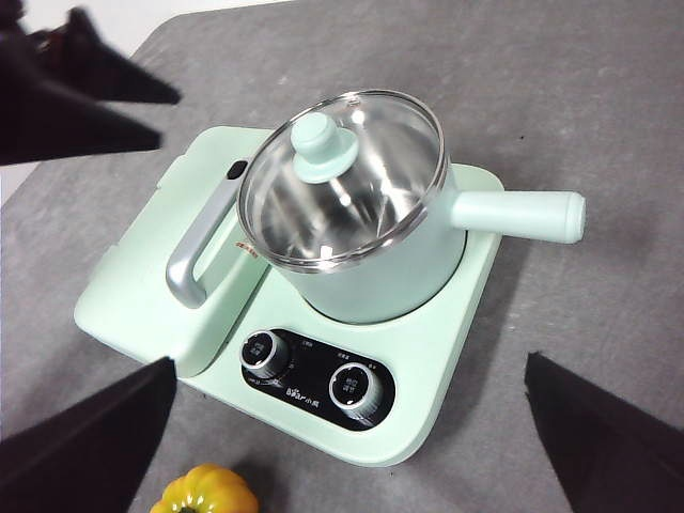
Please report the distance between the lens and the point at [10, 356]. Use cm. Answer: roughly 59.9 centimeters
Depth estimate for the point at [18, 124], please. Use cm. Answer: roughly 21.0 centimeters
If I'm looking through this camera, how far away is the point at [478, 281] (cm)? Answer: roughly 36.4 centimeters
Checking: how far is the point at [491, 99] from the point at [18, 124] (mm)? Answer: roughly 459 millimeters
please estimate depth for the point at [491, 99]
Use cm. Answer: roughly 53.8 centimeters
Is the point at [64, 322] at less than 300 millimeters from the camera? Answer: no
